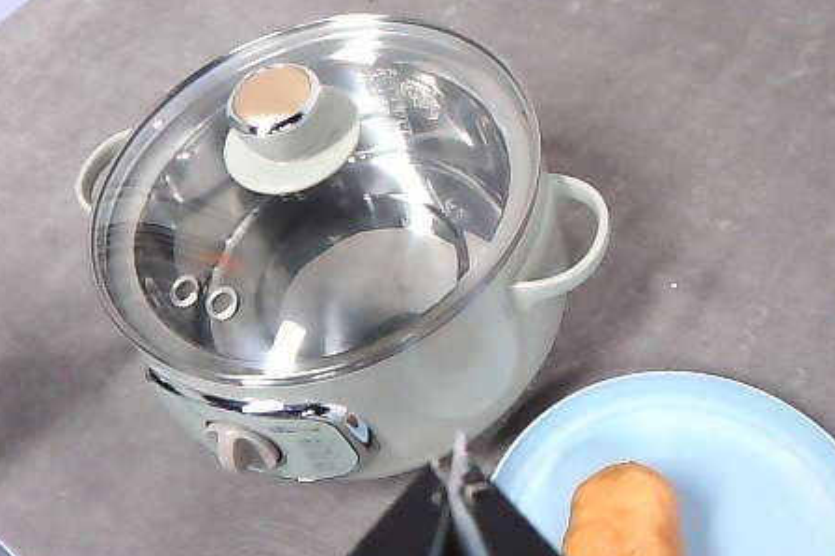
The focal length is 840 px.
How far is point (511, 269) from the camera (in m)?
0.40
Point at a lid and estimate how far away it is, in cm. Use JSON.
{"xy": [295, 146], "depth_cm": 39.8}
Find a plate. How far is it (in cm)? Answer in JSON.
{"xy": [787, 538], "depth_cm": 42.3}
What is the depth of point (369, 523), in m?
0.48
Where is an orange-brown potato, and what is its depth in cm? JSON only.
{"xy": [621, 542], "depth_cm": 38.8}
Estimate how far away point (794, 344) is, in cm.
48.1
